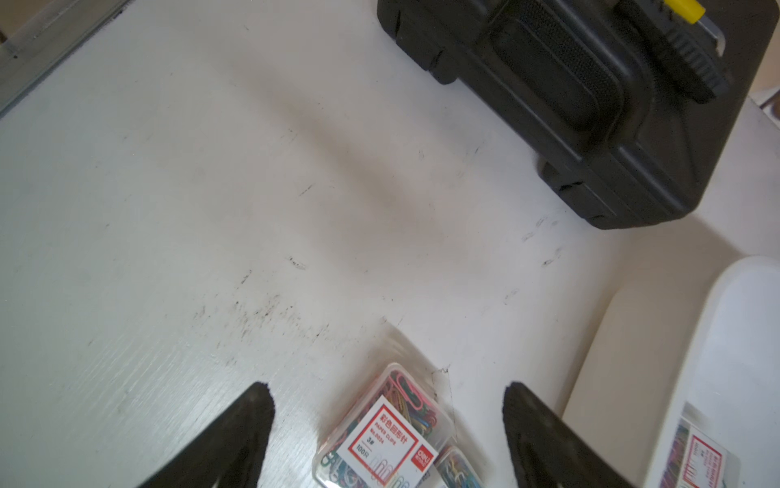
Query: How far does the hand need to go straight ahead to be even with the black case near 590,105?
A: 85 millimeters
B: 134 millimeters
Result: B
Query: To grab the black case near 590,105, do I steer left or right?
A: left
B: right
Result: B
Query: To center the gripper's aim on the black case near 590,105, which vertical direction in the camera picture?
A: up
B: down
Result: A
